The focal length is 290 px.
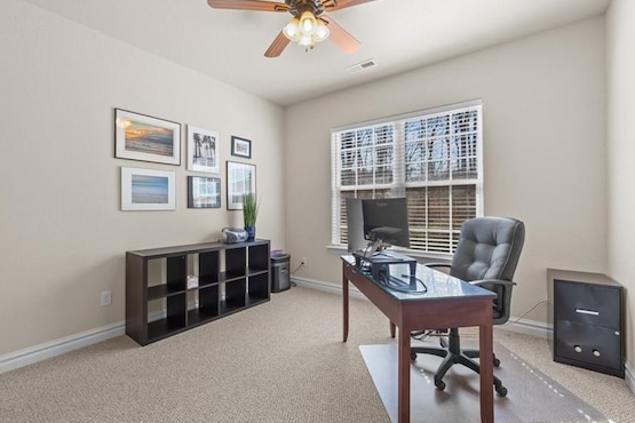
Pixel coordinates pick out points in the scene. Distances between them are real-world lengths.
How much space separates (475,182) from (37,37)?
409 centimetres

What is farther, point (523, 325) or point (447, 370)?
point (523, 325)

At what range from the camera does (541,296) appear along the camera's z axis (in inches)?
106

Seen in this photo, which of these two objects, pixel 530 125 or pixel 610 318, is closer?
pixel 610 318

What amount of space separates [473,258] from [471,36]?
81.4 inches

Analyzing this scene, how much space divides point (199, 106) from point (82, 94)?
1.15m

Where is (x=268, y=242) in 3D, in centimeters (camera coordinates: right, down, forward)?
(-65, 40, 381)

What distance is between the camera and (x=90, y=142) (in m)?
2.55

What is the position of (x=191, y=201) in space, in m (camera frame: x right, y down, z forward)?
(-1.48, -0.12, 3.36)

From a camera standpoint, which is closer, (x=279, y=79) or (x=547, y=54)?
(x=547, y=54)

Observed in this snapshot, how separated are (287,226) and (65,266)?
272 cm

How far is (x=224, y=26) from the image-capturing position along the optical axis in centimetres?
249

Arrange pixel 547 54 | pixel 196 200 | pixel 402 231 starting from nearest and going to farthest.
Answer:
1. pixel 402 231
2. pixel 547 54
3. pixel 196 200

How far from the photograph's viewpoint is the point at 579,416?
5.47ft

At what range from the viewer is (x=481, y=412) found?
1.52 metres

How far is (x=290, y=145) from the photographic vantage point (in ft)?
14.9

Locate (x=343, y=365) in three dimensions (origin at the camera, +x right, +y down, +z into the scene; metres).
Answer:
(0.19, 1.15, 2.21)

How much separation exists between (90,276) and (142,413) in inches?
57.4

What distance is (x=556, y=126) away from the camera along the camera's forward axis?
8.51 ft

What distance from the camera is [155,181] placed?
3005mm

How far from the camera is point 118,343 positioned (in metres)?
2.59

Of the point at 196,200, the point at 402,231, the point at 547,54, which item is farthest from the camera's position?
the point at 196,200

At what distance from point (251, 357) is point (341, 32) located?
2628 mm
